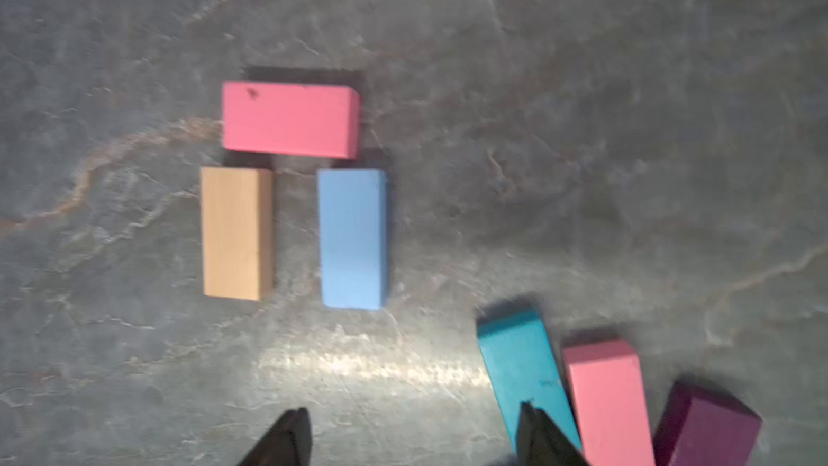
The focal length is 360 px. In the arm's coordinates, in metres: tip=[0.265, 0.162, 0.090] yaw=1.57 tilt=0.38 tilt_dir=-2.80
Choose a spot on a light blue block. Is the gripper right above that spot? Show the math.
Light blue block: at (352, 189)
Going straight down, the gripper lands at: (432, 321)
Gap right in the picture ≈ -0.036 m
Gap up in the picture ≈ 0.061 m
Picture right, in the arm's axes = (cos(yaw), sin(yaw)) = (cos(1.57), sin(1.57)) = (0.001, 1.000)
Picture up, in the arm's axes = (-sin(yaw), cos(yaw)) = (-1.000, 0.001)
Move = gap right * picture right + gap up * picture up = -0.036 * (0.001, 1.000) + 0.061 * (-1.000, 0.001) = (-0.061, -0.036) m
Target = tip + move = (0.265, 0.162) + (-0.061, -0.036) = (0.204, 0.126) m
Length of the move = sqrt((-0.061)^2 + (-0.036)^2) = 0.071 m
Lined up (within 0.02 m)? 0.071 >= 0.02, so no
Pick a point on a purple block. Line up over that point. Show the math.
Purple block: at (709, 428)
Going straight down, the gripper lands at: (432, 321)
Gap right in the picture ≈ 0.119 m
Gap up in the picture ≈ -0.032 m
Picture right, in the arm's axes = (cos(yaw), sin(yaw)) = (cos(1.57), sin(1.57)) = (0.001, 1.000)
Picture up, in the arm's axes = (-sin(yaw), cos(yaw)) = (-1.000, 0.001)
Move = gap right * picture right + gap up * picture up = 0.119 * (0.001, 1.000) + (-0.032) * (-1.000, 0.001) = (0.032, 0.119) m
Target = tip + move = (0.265, 0.162) + (0.032, 0.119) = (0.297, 0.281) m
Length of the move = sqrt(0.032^2 + 0.119^2) = 0.123 m
Lined up before the move (within 0.02 m)? 0.123 >= 0.02, so no
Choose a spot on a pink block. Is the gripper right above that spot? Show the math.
Pink block: at (278, 118)
Going straight down, the gripper lands at: (432, 321)
Gap right in the picture ≈ -0.071 m
Gap up in the picture ≈ 0.091 m
Picture right, in the arm's axes = (cos(yaw), sin(yaw)) = (cos(1.57), sin(1.57)) = (0.001, 1.000)
Picture up, in the arm's axes = (-sin(yaw), cos(yaw)) = (-1.000, 0.001)
Move = gap right * picture right + gap up * picture up = -0.071 * (0.001, 1.000) + 0.091 * (-1.000, 0.001) = (-0.091, -0.071) m
Target = tip + move = (0.265, 0.162) + (-0.091, -0.071) = (0.174, 0.091) m
Length of the move = sqrt((-0.091)^2 + (-0.071)^2) = 0.115 m
Lined up (within 0.02 m)? 0.115 >= 0.02, so no
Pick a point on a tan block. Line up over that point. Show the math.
Tan block: at (236, 191)
Going straight down, the gripper lands at: (432, 321)
Gap right in the picture ≈ -0.094 m
Gap up in the picture ≈ 0.060 m
Picture right, in the arm's axes = (cos(yaw), sin(yaw)) = (cos(1.57), sin(1.57)) = (0.001, 1.000)
Picture up, in the arm's axes = (-sin(yaw), cos(yaw)) = (-1.000, 0.001)
Move = gap right * picture right + gap up * picture up = -0.094 * (0.001, 1.000) + 0.060 * (-1.000, 0.001) = (-0.060, -0.094) m
Target = tip + move = (0.265, 0.162) + (-0.060, -0.094) = (0.205, 0.068) m
Length of the move = sqrt((-0.060)^2 + (-0.094)^2) = 0.112 m
Lined up before the move (within 0.02 m)? 0.112 >= 0.02, so no
